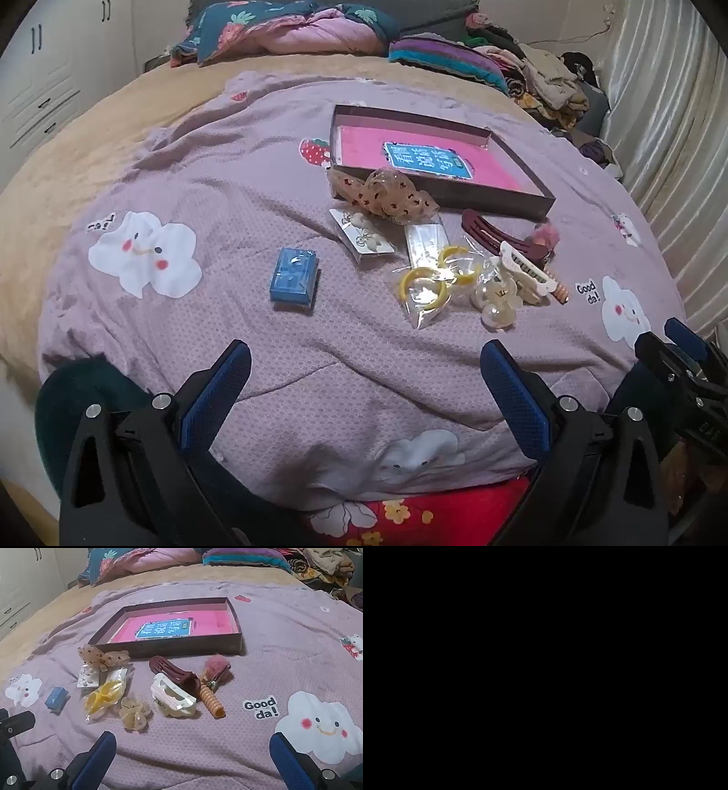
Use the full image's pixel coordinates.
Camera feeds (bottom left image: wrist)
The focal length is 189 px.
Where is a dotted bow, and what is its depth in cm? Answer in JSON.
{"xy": [102, 657], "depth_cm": 29.2}
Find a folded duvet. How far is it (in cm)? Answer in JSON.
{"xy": [158, 553], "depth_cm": 117.9}
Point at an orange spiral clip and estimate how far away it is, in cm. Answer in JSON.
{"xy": [212, 701], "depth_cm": 24.8}
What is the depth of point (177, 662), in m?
0.326
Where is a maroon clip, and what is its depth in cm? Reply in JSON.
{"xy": [173, 671], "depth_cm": 30.2}
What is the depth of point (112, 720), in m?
0.247
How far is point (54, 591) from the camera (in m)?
2.006
